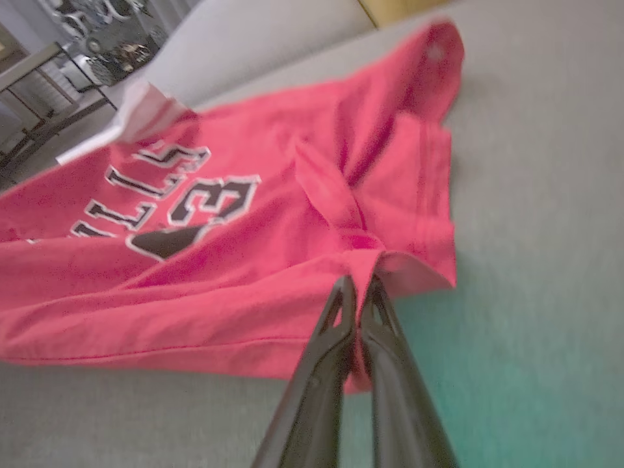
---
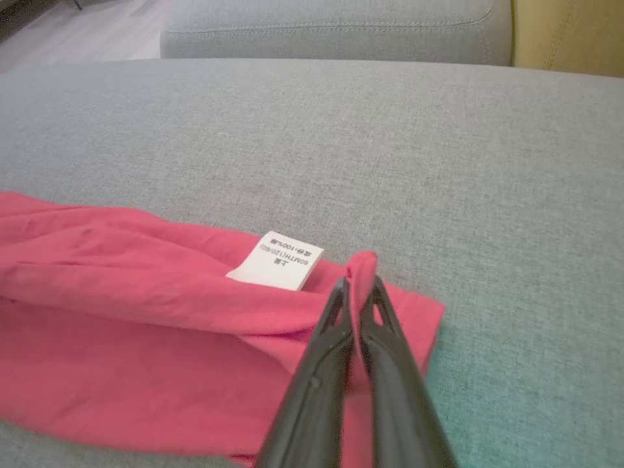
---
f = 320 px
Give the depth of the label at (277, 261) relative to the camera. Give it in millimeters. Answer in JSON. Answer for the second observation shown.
{"value_mm": 129}
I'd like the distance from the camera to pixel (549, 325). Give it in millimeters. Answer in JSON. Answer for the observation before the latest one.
{"value_mm": 115}
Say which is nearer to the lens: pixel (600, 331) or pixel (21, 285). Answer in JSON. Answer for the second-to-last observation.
{"value": "pixel (600, 331)"}
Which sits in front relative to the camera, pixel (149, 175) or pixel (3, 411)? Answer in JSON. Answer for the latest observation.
{"value": "pixel (3, 411)"}
